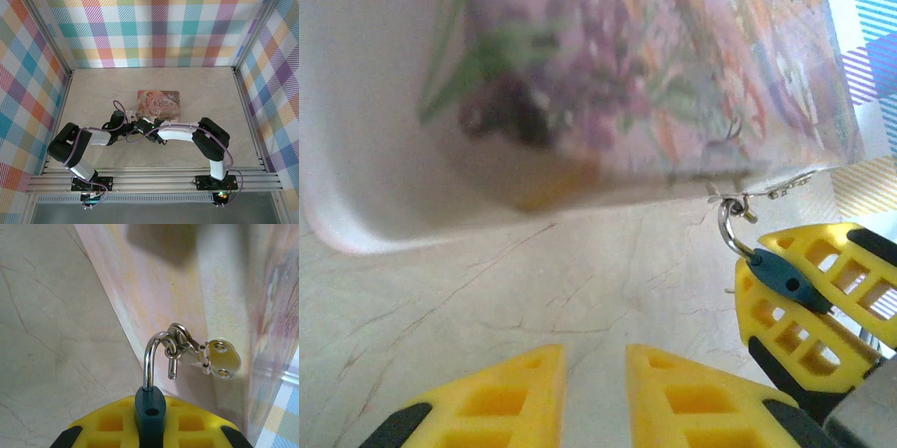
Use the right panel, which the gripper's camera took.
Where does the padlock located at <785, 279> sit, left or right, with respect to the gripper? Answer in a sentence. The side of the gripper that the padlock located at <785, 279> is on is the right.
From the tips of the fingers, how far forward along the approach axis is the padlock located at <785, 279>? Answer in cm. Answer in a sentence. The forward offset of the padlock located at <785, 279> from the gripper's fingertips along the tool axis is 3.8 cm.
